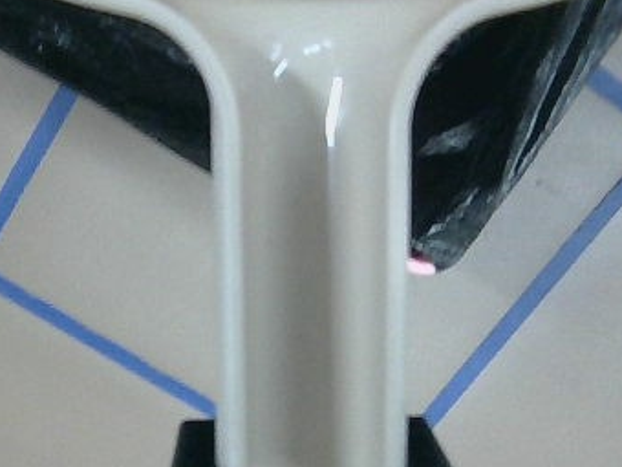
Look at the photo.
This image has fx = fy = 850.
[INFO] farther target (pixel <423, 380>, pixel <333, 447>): pixel <423, 380>
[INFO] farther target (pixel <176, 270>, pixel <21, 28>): pixel <176, 270>
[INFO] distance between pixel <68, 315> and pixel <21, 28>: 6.1 inches
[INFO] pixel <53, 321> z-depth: 16.5 inches
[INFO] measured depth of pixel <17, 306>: 16.4 inches
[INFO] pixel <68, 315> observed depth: 16.5 inches
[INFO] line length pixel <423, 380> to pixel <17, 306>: 8.2 inches
